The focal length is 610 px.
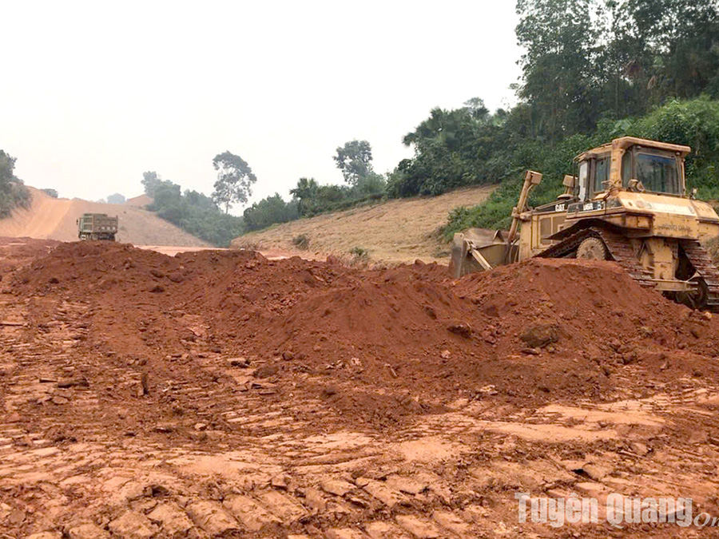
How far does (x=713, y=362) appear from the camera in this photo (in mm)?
5696

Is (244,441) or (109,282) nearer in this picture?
(244,441)

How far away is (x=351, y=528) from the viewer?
9.02ft

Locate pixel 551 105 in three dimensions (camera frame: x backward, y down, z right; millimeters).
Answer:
(-28680, -7681, 8970)

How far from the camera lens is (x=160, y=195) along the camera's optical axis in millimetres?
68818

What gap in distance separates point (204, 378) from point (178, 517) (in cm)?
282

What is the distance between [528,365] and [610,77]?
1027 inches

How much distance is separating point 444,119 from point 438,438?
34253 millimetres

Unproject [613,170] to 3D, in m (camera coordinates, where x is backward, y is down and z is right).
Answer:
(-9.14, -1.47, 3.77)

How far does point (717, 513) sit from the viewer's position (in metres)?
2.92

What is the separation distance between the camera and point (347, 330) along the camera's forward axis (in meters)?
6.25

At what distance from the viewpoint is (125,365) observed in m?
5.92

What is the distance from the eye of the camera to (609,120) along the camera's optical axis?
2428 cm

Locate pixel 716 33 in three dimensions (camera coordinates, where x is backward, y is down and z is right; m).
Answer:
(-23.38, -8.96, 13.57)

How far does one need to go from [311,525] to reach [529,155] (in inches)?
1019

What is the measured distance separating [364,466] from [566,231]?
738 cm

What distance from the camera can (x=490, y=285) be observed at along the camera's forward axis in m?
7.79

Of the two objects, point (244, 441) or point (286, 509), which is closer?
point (286, 509)

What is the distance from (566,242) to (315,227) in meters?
25.1

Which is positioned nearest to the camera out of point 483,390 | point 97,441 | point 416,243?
point 97,441

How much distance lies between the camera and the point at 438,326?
6432 millimetres

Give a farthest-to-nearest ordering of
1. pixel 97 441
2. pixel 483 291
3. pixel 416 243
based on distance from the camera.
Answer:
1. pixel 416 243
2. pixel 483 291
3. pixel 97 441

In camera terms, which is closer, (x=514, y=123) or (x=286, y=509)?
(x=286, y=509)
